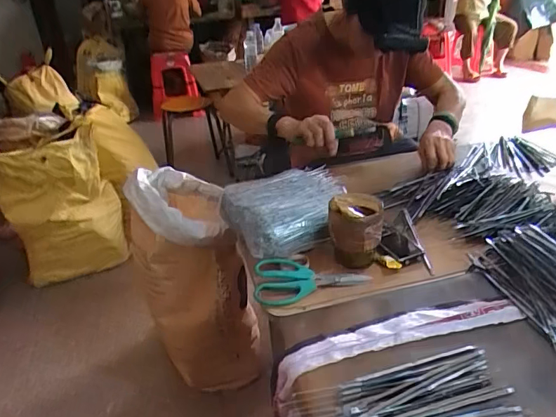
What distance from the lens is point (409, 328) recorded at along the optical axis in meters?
0.591

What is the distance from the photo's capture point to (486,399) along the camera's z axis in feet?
1.601

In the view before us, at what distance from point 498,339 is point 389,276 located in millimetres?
191

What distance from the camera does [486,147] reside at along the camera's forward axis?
1.164 metres

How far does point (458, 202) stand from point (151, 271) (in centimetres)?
76.0

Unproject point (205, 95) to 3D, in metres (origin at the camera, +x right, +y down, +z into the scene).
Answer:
(-0.361, -0.561, 2.174)

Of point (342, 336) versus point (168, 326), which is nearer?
point (342, 336)

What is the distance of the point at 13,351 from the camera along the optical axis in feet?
5.096

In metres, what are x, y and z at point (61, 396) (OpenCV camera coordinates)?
(-0.667, 0.579, 1.352)

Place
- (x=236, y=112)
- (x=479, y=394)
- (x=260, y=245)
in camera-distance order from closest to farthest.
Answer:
1. (x=479, y=394)
2. (x=260, y=245)
3. (x=236, y=112)

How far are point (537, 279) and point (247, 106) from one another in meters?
0.770

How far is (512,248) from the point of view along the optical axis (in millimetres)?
709

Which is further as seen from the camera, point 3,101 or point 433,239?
point 3,101

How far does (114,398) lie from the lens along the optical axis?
4.265 feet

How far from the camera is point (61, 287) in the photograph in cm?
169.1

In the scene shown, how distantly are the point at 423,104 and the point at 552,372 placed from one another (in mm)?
2338

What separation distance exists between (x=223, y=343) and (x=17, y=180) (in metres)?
0.907

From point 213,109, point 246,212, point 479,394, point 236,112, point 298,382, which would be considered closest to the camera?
point 479,394

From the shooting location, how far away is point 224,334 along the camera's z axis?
1.199 meters

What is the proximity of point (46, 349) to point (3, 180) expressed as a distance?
608 millimetres

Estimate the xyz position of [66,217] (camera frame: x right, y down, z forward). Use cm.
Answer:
(-77.8, 3.2, 161.3)

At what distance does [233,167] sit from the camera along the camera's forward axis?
253.9cm

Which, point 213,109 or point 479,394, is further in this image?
point 213,109
